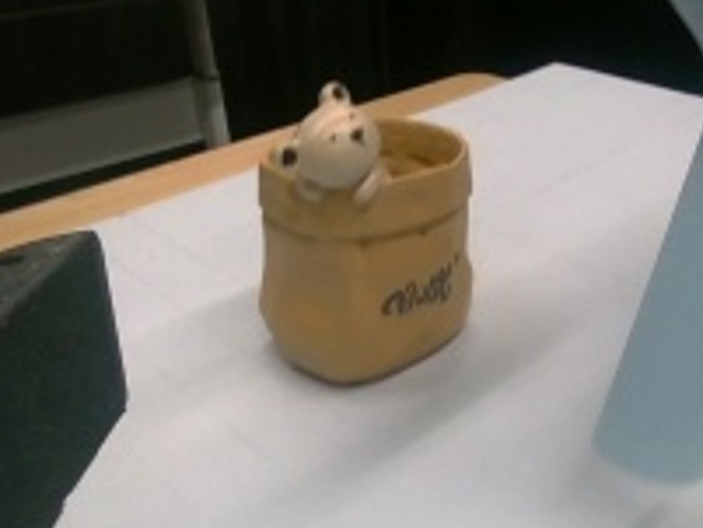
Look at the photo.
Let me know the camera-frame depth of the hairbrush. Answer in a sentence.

I'd need a view that shows the hairbrush, and this one doesn't.

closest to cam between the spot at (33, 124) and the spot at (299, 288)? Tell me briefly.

The nearer one is the spot at (299, 288).

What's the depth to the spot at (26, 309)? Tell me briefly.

Its depth is about 7.9 cm.

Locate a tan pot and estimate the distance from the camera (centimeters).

(372, 267), 26.1 cm

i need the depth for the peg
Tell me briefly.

I can't spot any peg.

